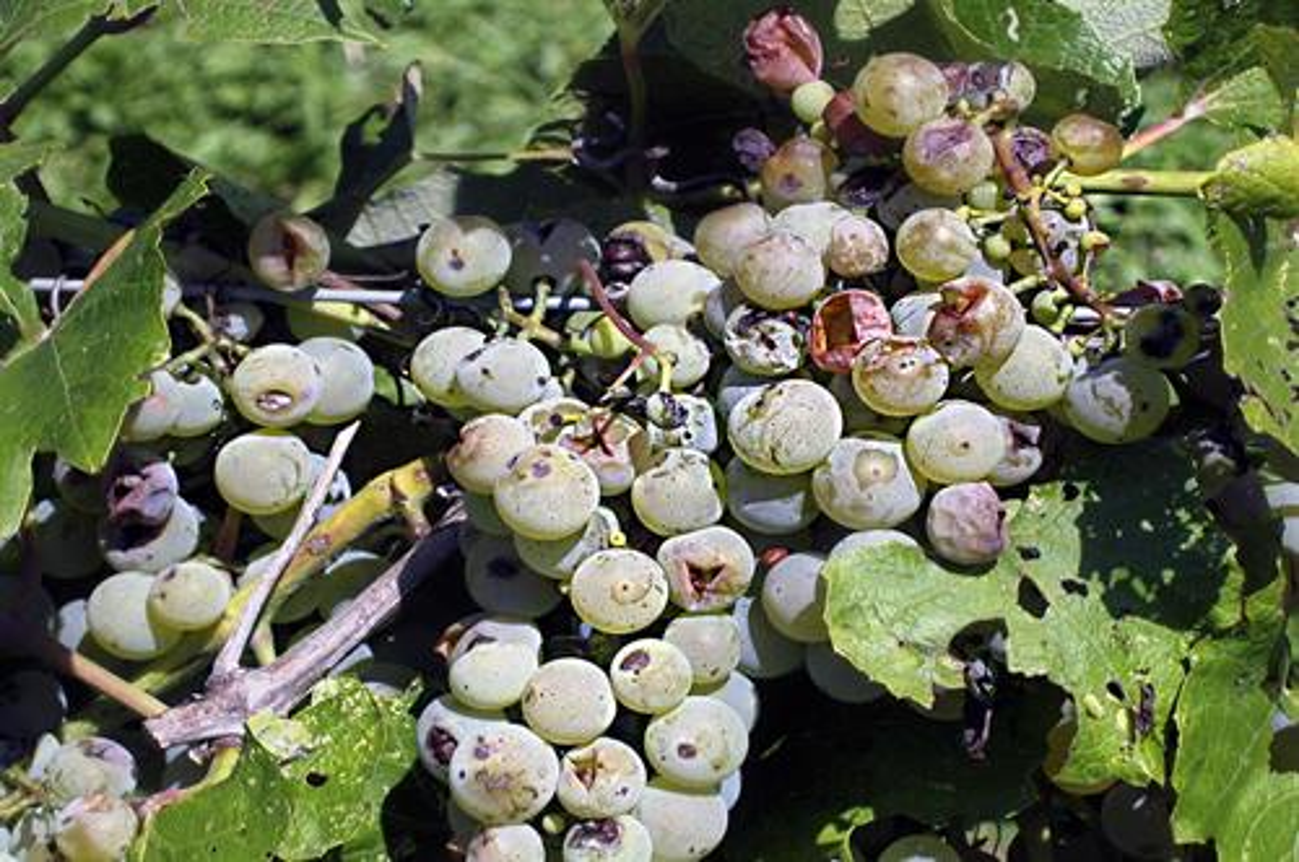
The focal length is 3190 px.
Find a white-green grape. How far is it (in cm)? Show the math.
Pixel: (869, 484)
Edge pixels: (814, 476), (923, 492)
Size in the image = √((923 − 814)² + (492 − 476)²) = 110 px
Physical size ≈ 1.5 cm
Distance from the camera = focal length × physical size / size in the image = 3190 × 1.5 / 110 = 43.5 cm
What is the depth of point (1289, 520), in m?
0.468
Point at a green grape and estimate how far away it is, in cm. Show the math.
Pixel: (1118, 401)
Edge pixels: (1063, 408), (1170, 393)
Size in the image = √((1170 − 1063)² + (408 − 393)²) = 108 px
Physical size ≈ 1.5 cm
Distance from the camera = focal length × physical size / size in the image = 3190 × 1.5 / 108 = 44.3 cm
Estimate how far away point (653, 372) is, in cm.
46.0
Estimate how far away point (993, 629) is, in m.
0.455
